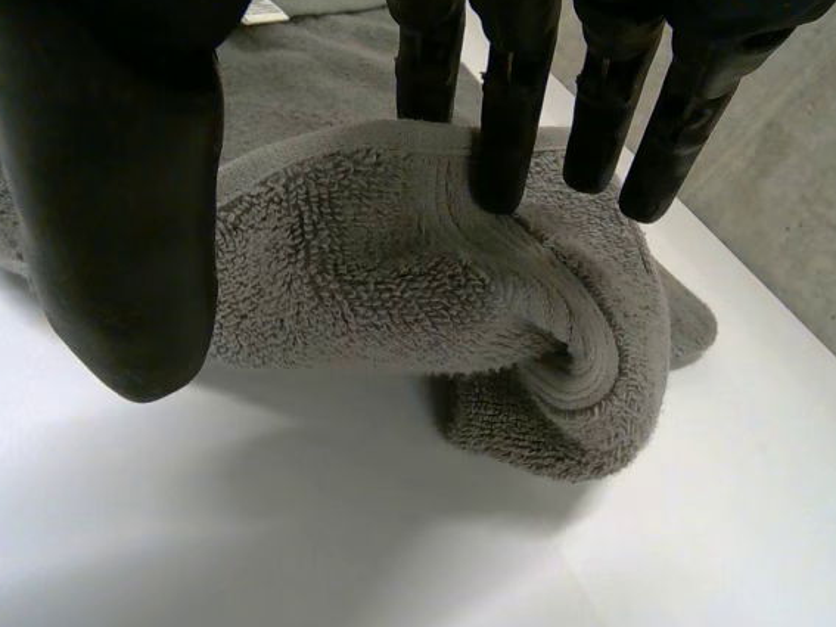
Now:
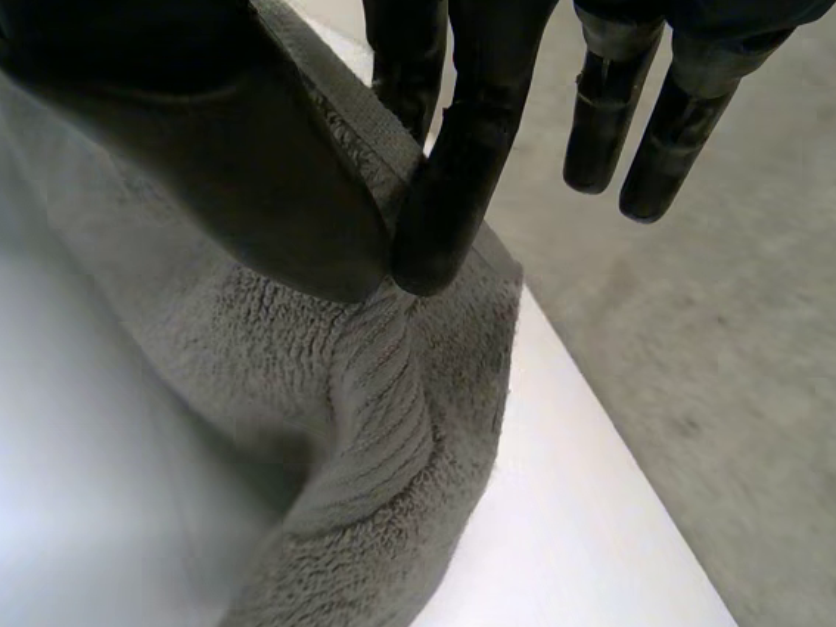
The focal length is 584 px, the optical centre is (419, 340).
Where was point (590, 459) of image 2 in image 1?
[773, 337]
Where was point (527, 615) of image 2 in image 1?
[760, 495]
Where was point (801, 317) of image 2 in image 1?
out of view
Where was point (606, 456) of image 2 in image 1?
[788, 334]
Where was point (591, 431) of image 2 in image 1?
[765, 310]
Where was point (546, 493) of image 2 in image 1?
[741, 372]
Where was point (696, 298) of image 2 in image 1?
out of view
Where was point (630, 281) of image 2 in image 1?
[784, 141]
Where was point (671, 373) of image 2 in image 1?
out of view
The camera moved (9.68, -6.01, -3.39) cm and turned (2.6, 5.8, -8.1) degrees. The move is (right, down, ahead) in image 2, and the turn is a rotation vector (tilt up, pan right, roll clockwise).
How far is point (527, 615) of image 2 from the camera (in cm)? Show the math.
Same point in image 1: (760, 495)
Lens distortion: small
Corrected for the turn = (760, 495) rotated by (-2.6, -5.8, 8.1) degrees = (664, 556)
Disparity in x = 664 − 527 = 137 px
Pixels from centre = 664 − 419 = 245 px
Depth = (focal length × move right − pixels from centre × move ahead) ÷ disparity = (584 × 9.68 − 245 × (-3.39)) ÷ 137 = (5653.12 − (-830.55)) ÷ 137 = 6483.67 ÷ 137 = 47.3 cm
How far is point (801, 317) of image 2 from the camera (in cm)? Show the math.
Same point in image 1: out of view, so can't triangulate
Estimated depth ≈ 57.7 cm
